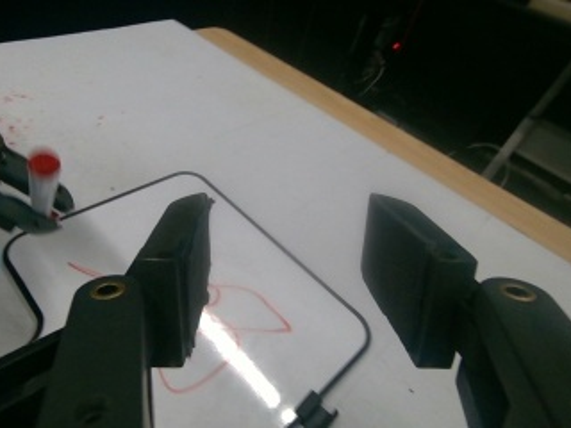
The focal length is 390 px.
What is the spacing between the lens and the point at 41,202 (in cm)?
16.1

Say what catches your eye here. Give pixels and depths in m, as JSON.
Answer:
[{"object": "marker", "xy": [43, 182], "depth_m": 0.134}]

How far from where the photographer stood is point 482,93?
1.578 m

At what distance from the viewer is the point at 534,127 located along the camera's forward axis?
1443 mm

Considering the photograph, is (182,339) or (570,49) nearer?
(182,339)

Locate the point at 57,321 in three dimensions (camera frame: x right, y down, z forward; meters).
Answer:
(-0.130, 0.062, 0.211)

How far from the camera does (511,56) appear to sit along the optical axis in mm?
1466

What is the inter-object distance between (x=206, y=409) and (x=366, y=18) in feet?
5.586

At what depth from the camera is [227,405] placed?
20.3cm

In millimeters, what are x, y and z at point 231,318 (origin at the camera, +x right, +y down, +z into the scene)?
(-34, 65, 240)

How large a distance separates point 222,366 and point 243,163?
200mm

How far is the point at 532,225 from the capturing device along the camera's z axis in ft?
1.400

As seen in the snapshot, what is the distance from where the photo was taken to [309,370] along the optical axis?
22.9cm

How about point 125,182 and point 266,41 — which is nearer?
point 125,182

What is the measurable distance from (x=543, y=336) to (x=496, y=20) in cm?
176.8

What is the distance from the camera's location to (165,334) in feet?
0.234

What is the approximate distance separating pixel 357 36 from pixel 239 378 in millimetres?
1661

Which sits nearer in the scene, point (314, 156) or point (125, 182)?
point (125, 182)
